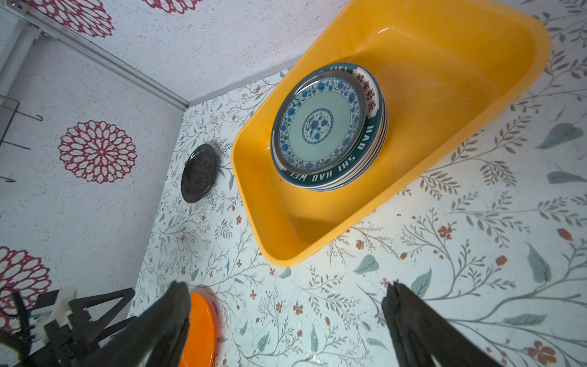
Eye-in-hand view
forward distance from the jaw tips along the gripper's axis to the binned orange plate at 198,349 ... 15 cm
forward distance from the jaw tips along the gripper's axis to the flower-patterned plate at 319,124 ... 25 cm
the binned orange plate at 198,349 height off gripper centerline, wrist view ... down by 36 cm
the binned orange plate at 198,349 L-R distance from jaws ... left by 17 cm
left-right and up-down from the tool axis to the flower-patterned plate at 319,124 ... right by 4 cm, up by 2 cm
